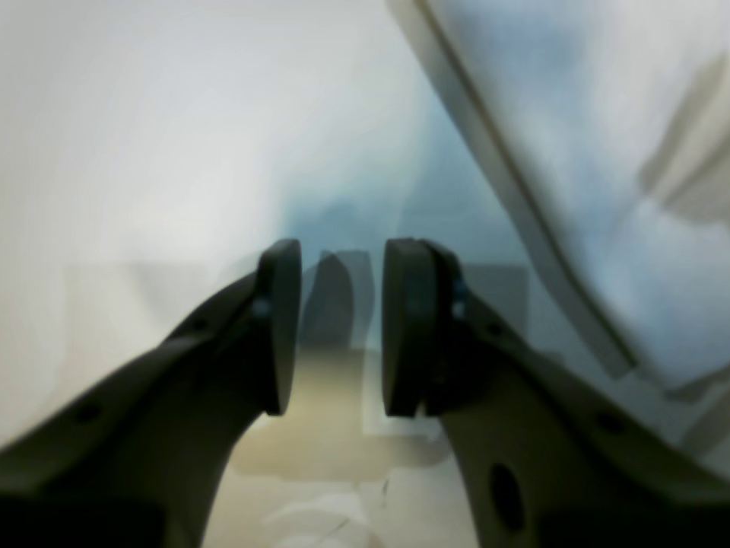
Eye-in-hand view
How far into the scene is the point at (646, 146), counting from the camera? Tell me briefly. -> Around 14.0 centimeters.
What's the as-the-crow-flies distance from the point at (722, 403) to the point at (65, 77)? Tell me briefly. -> They're about 26.6 centimeters apart.
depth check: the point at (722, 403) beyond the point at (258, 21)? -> yes
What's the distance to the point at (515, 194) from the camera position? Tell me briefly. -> I'd say 14.5 centimeters.
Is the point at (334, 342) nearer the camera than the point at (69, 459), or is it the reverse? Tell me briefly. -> The point at (69, 459) is closest.
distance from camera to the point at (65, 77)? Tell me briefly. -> Estimated at 13.0 centimeters.
